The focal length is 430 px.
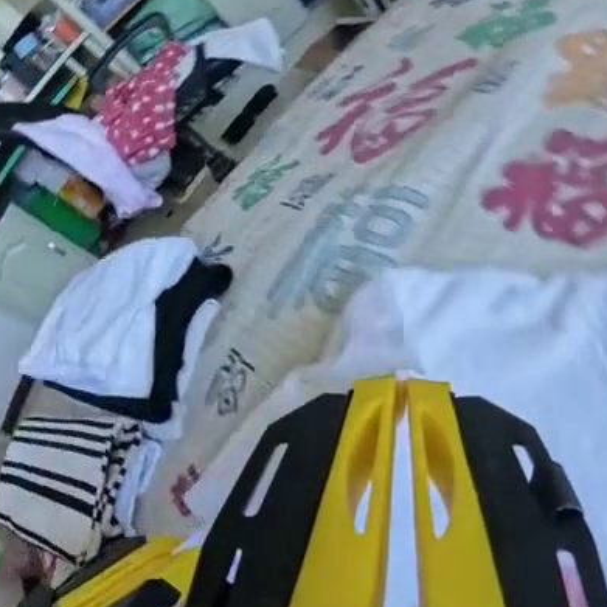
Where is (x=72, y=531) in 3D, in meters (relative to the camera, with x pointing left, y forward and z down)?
(0.232, 0.353, 0.201)

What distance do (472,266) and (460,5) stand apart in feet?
1.67

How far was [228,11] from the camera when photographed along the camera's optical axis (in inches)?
70.52

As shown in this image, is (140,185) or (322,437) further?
(140,185)

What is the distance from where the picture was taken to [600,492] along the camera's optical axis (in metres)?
0.16

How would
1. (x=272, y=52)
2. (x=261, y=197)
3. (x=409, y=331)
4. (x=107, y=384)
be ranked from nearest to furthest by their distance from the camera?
(x=409, y=331) < (x=107, y=384) < (x=261, y=197) < (x=272, y=52)

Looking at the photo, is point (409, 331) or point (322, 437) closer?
point (322, 437)

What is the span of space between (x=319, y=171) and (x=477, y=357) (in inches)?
12.56

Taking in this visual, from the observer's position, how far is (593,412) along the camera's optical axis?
17.9 centimetres

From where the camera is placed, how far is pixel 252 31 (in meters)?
0.87

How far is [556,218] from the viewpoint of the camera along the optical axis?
25.8cm

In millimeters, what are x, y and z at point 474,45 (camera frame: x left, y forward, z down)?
(-183, 450, -315)

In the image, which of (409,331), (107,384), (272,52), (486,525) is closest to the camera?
(486,525)

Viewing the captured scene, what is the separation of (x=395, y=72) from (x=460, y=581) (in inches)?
23.47

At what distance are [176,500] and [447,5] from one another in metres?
0.74

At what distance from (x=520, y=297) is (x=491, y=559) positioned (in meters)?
0.21

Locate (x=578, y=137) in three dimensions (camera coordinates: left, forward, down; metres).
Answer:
(-0.203, 0.285, -0.139)

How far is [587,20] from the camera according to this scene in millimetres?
363

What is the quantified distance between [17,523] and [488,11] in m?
0.84

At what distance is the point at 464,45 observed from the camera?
463 mm

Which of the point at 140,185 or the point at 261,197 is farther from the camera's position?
the point at 140,185

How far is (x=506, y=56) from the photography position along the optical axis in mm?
394

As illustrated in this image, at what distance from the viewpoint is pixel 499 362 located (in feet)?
0.75
